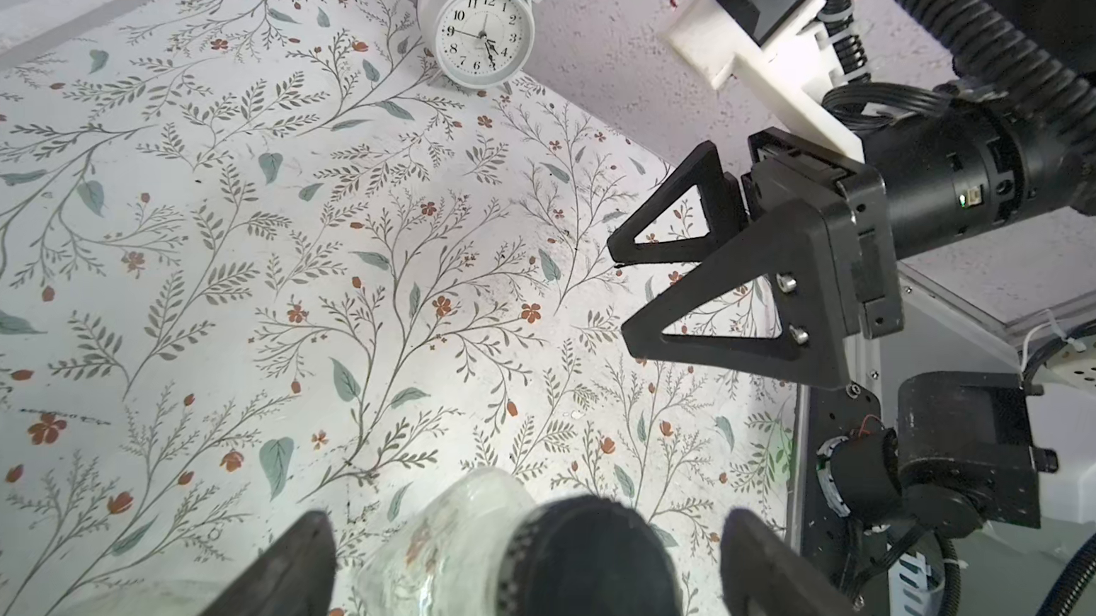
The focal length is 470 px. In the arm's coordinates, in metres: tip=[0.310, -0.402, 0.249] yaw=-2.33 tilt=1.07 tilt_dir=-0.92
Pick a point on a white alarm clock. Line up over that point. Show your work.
White alarm clock: at (480, 27)
Going straight down, the gripper lands at: (536, 531)
Offset right in the picture: about -0.005 m
Offset up in the picture: about 0.417 m
Picture right, in the arm's axes = (cos(yaw), sin(yaw)) = (cos(-2.33), sin(-2.33)) = (-0.688, -0.725)
Picture up, in the arm's axes = (-sin(yaw), cos(yaw)) = (0.725, -0.688)
Move = offset right * picture right + offset up * picture up = -0.005 * (-0.688, -0.725) + 0.417 * (0.725, -0.688) = (0.306, -0.283) m
Goal = tip + move = (0.310, -0.402) + (0.306, -0.283) = (0.616, -0.685) m
Distance to move = sqrt(0.306^2 + (-0.283)^2) = 0.417 m
Lined up before moving (within 0.02 m)? 0.417 >= 0.02, so no
